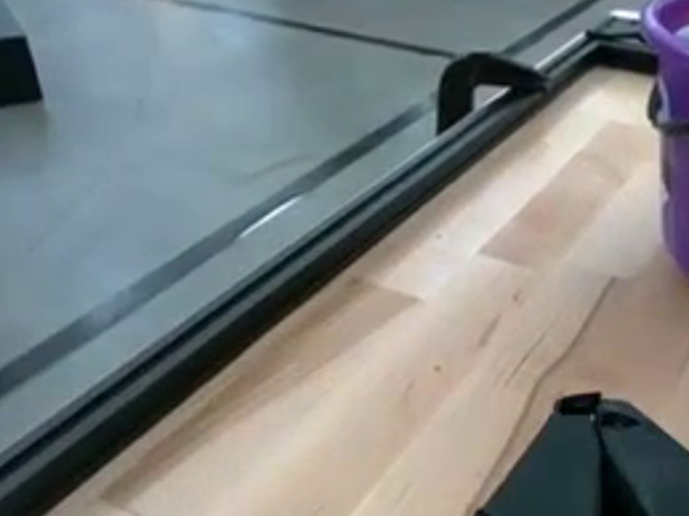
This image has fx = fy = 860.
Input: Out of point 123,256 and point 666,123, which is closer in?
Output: point 666,123
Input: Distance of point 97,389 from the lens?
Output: roughly 36 centimeters
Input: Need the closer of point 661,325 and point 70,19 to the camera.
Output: point 661,325
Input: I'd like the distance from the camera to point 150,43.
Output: roughly 326 centimeters
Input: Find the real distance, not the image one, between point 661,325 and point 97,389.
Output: roughly 25 centimeters
